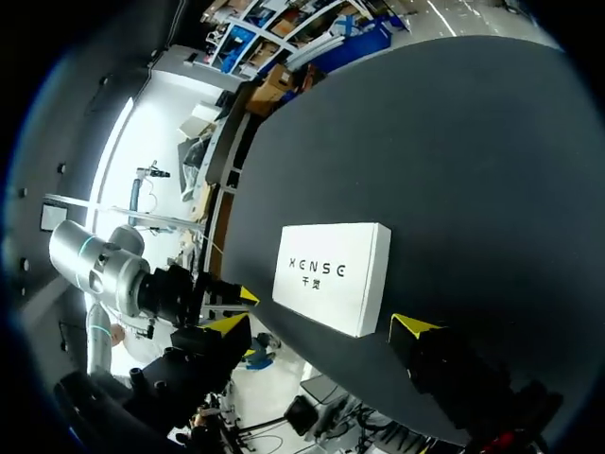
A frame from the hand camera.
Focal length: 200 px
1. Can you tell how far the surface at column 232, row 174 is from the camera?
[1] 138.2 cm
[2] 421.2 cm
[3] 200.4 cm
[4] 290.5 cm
[3]
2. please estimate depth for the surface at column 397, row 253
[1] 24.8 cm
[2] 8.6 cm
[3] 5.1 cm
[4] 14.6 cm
[1]
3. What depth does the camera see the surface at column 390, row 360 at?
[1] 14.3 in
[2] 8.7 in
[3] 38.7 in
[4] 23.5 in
[2]
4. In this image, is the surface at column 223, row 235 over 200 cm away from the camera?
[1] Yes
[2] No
[2]
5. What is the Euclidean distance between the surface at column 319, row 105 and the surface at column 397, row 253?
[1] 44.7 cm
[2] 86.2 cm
[1]
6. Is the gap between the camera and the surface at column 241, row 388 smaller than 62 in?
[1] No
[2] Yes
[1]
